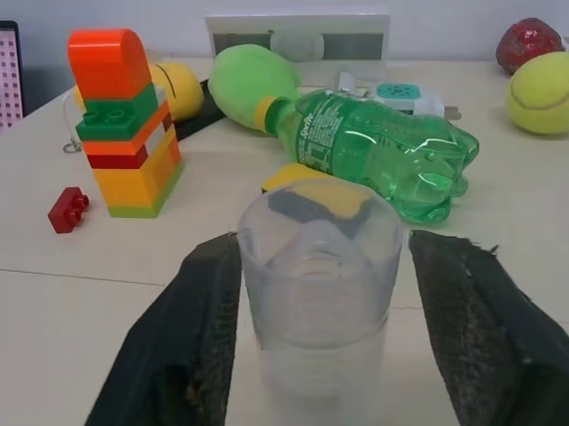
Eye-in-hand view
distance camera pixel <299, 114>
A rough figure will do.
approximately 270 millimetres

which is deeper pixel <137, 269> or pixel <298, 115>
pixel <298, 115>

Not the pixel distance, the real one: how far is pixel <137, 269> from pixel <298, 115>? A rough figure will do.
approximately 142 millimetres

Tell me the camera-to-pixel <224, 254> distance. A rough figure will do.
approximately 83 millimetres

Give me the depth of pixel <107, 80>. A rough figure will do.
approximately 231 millimetres

